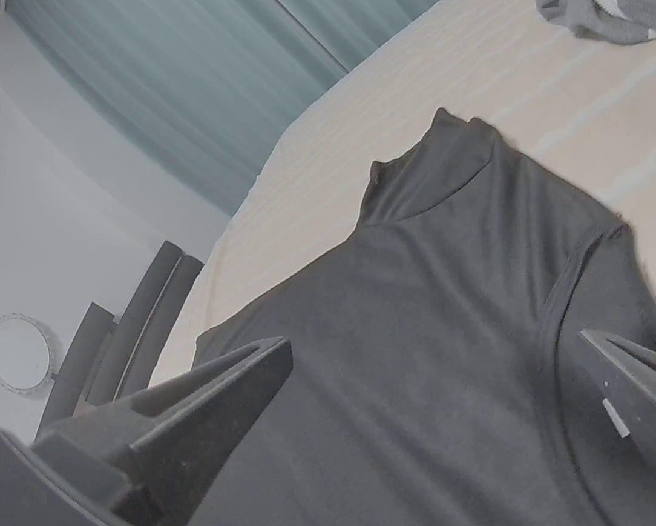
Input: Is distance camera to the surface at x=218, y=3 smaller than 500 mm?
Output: no
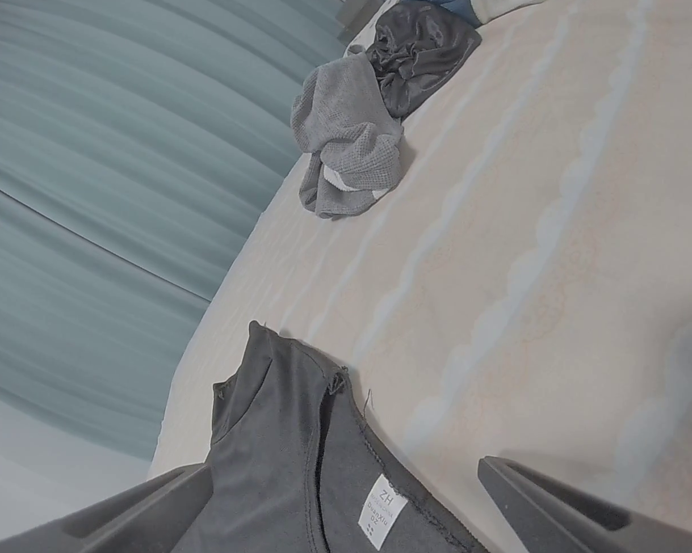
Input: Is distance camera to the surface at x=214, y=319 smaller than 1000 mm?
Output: yes
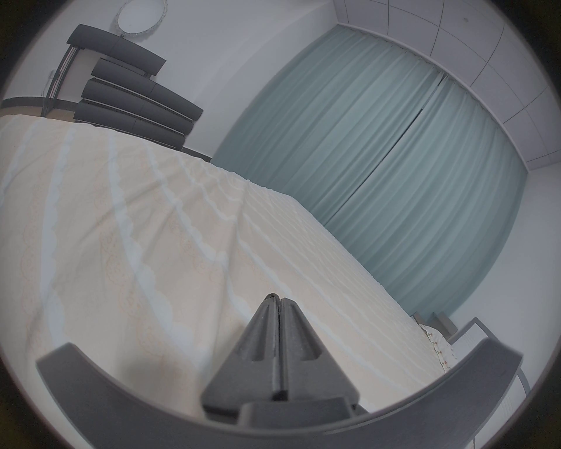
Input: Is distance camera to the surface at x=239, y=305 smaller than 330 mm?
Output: yes
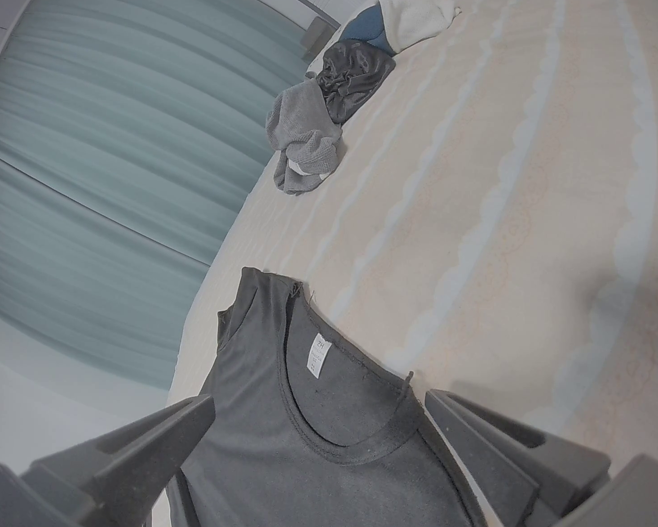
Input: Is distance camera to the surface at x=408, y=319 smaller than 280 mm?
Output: yes
